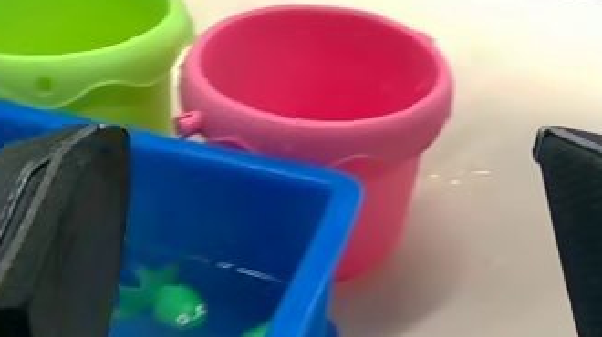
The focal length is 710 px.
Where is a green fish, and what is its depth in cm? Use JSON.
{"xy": [176, 305], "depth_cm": 29.3}
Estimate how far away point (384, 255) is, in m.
0.337
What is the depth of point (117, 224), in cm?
8.9
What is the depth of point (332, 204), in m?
0.252
